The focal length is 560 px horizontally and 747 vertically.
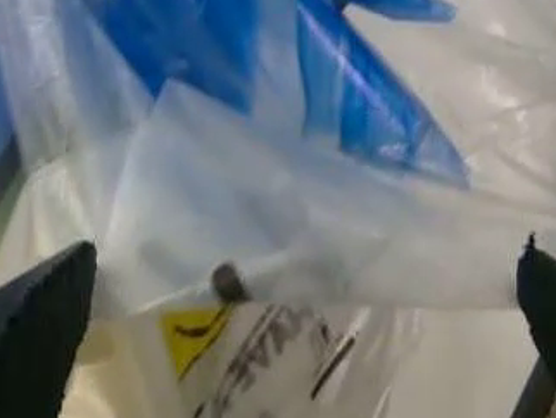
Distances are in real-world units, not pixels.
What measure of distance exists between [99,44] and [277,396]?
0.564 ft

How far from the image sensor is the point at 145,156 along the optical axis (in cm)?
14.3

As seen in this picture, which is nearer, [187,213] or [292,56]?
[187,213]

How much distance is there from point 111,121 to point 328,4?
6.7 centimetres

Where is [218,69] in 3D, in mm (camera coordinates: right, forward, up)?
(-17, 162, 29)

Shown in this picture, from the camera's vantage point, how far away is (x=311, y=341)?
0.988 ft

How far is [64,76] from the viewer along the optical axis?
0.149 metres

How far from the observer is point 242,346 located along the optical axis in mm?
253

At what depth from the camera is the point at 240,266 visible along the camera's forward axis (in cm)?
12.9

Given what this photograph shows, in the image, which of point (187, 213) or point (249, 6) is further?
point (249, 6)

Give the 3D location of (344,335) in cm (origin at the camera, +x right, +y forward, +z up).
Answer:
(3.9, 32.4, -5.6)

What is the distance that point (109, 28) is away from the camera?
0.502 feet

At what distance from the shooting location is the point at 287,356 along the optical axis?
11.24 inches

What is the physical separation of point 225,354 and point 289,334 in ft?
0.182

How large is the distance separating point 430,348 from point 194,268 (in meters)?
0.317

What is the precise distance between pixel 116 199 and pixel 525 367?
52.0 cm

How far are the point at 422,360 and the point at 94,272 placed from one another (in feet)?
1.052

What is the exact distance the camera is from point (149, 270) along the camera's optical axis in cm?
12.8

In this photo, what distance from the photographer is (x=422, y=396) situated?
0.404 meters

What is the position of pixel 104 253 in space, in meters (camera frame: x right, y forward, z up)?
(-0.041, 0.131, -0.008)
